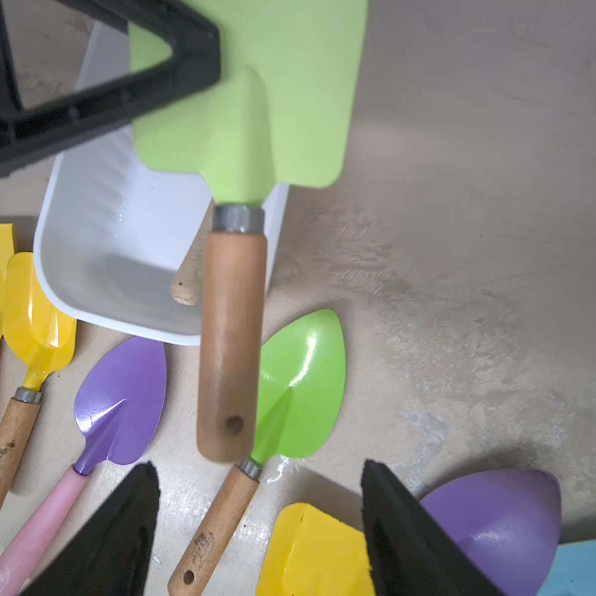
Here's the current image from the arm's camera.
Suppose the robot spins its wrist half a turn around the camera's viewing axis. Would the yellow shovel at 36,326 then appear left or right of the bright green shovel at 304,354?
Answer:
Right
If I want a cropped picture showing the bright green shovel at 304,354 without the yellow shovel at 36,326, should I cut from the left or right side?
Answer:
Left
